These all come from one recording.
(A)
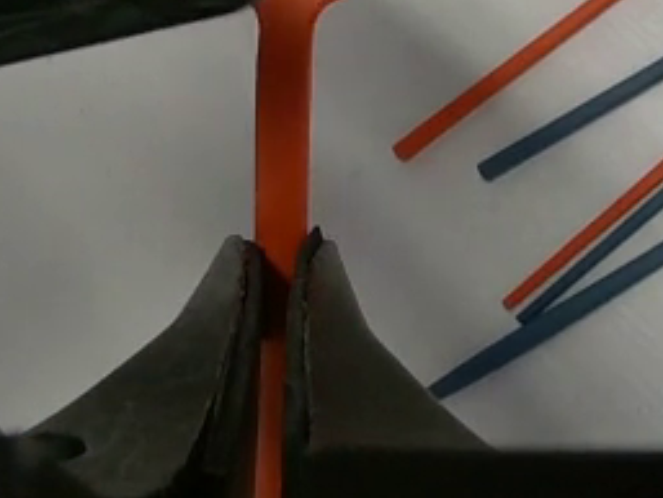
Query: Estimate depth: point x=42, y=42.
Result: About 9.5 cm.
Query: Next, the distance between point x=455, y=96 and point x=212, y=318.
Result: About 27.7 cm.
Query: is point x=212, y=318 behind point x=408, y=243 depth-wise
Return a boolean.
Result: False
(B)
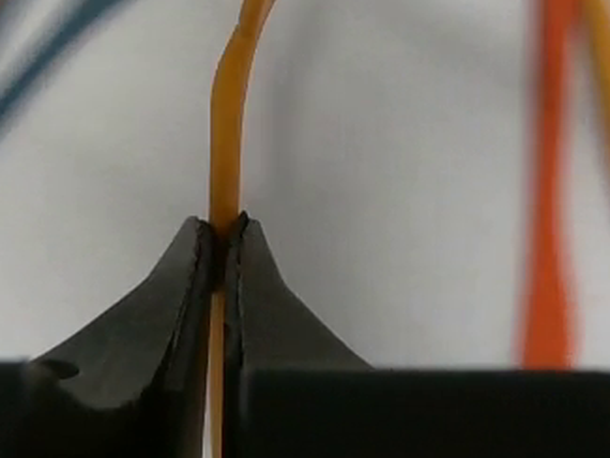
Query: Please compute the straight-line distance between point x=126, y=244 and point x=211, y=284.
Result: About 10.3 cm.
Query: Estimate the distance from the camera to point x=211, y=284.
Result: About 10.6 cm.
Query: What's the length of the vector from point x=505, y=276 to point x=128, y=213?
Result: About 10.1 cm.
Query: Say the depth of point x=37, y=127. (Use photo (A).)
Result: About 46.9 cm.
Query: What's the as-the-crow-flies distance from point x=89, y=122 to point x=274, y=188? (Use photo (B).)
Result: About 5.2 cm.
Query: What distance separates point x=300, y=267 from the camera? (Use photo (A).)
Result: About 12.9 cm.
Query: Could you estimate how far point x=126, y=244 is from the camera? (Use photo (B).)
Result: About 20.2 cm.
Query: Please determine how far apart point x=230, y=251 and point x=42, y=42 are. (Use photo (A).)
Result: About 4.8 cm.
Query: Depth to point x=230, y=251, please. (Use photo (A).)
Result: About 13.6 cm.
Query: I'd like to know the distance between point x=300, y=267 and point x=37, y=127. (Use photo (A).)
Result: About 37.0 cm.
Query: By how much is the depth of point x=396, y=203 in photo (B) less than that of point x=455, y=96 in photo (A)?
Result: 18.2 cm.
